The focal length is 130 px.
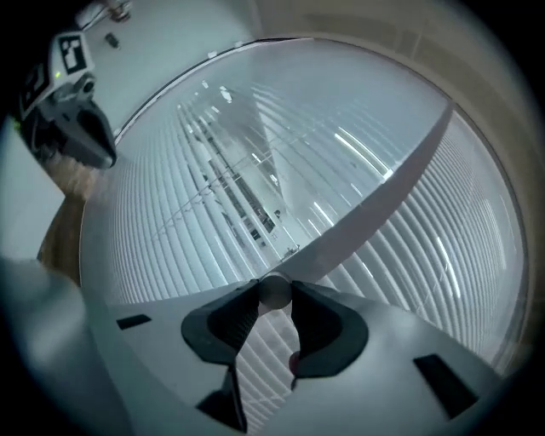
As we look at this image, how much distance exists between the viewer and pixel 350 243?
0.382 feet

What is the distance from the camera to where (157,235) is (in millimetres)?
186

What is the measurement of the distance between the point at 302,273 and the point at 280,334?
8.0cm

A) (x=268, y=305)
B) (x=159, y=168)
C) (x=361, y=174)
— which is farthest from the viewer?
(x=159, y=168)

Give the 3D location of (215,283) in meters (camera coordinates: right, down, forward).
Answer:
(-0.075, 0.086, 0.146)

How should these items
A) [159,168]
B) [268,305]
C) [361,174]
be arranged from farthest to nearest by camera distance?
[159,168], [361,174], [268,305]

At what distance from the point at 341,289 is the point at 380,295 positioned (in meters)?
0.049

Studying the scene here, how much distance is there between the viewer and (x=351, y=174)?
0.503ft

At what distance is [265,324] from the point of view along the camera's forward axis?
0.118 meters

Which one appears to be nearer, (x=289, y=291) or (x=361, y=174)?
(x=289, y=291)

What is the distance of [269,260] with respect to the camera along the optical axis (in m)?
0.145

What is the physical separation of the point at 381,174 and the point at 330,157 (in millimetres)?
76

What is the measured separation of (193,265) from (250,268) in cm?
8.7

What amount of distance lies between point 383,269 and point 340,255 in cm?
6.2

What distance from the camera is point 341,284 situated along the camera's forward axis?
117 millimetres

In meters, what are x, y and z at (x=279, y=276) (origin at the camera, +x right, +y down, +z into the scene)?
(0.006, 0.054, 0.111)

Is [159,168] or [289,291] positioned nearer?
[289,291]

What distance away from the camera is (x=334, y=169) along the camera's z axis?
161 mm

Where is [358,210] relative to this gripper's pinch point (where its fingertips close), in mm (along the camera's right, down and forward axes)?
(98, -60, 17)

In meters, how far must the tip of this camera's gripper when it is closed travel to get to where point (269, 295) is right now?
0.020

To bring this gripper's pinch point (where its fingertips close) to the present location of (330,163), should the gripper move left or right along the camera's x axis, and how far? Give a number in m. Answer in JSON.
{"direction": "right", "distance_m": 0.087}

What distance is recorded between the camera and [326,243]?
12.1 centimetres

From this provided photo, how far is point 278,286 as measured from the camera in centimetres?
10.9

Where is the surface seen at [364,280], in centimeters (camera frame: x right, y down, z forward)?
(9.8, 6.9, 11.3)

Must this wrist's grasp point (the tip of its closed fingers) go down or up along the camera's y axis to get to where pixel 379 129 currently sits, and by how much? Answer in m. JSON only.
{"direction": "up", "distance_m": 0.208}

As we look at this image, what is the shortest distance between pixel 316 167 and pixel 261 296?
0.170 metres
